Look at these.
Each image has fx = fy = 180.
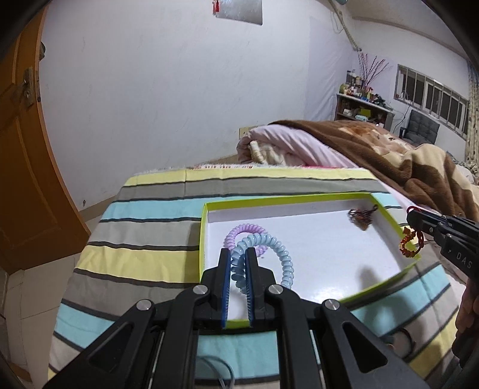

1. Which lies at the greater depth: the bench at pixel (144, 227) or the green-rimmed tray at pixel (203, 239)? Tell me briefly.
the bench
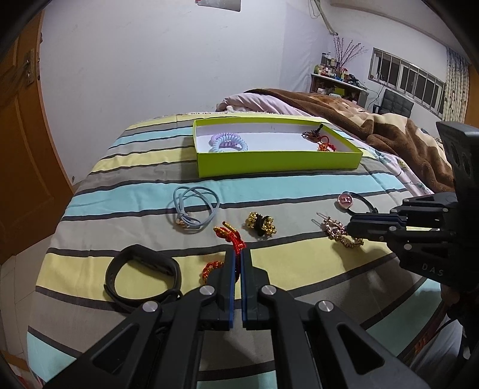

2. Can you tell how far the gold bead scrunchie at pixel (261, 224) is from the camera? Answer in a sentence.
It's about 16 cm away.
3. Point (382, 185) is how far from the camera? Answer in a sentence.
It's about 25 cm away.
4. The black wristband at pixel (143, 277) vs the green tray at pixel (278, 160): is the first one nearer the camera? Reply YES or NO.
YES.
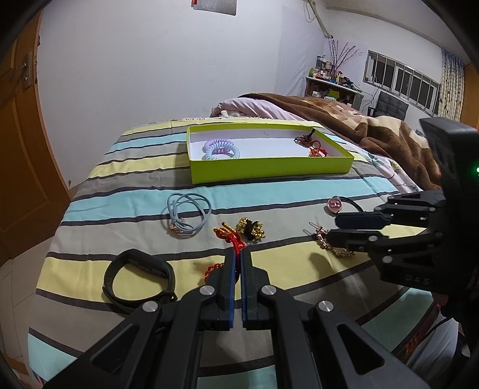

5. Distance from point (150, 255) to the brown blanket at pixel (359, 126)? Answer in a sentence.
The distance is about 87 cm.
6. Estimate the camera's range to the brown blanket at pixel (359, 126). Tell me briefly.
62 cm, roughly.
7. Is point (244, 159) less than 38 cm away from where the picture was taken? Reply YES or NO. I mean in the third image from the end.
NO.
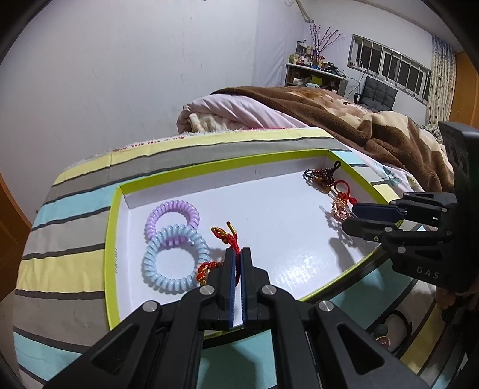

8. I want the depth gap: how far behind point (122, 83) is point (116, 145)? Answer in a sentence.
Point (116, 145) is farther by 20 cm.
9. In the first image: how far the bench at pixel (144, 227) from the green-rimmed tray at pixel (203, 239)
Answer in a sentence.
That's roughly 11 cm.
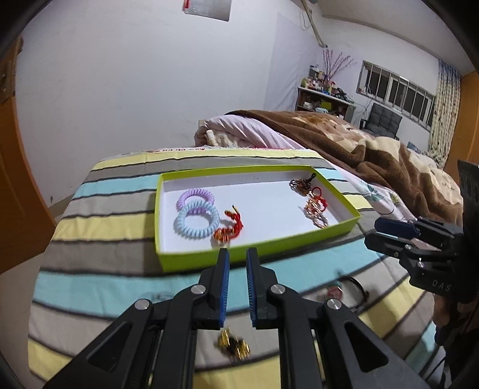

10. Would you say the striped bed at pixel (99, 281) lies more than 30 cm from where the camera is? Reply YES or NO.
NO.
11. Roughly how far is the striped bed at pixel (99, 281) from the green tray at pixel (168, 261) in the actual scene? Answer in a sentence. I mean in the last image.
It's about 9 cm.
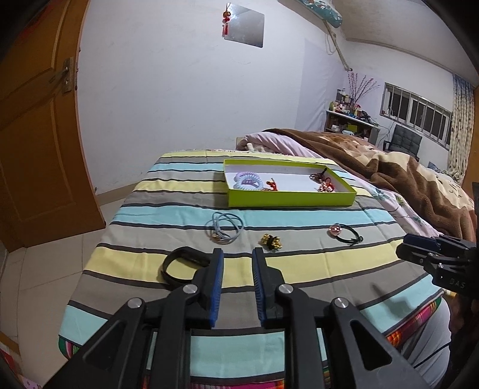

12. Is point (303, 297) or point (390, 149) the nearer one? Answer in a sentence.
Point (303, 297) is nearer the lens.
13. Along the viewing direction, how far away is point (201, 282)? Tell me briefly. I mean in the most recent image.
8 cm, roughly.
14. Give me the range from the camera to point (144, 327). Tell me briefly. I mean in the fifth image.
Roughly 5 cm.
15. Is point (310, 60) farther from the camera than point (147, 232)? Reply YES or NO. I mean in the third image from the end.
YES.
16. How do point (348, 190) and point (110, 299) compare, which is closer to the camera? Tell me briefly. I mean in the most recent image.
Point (110, 299), I think.
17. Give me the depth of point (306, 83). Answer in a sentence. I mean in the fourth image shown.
The depth is 177 cm.
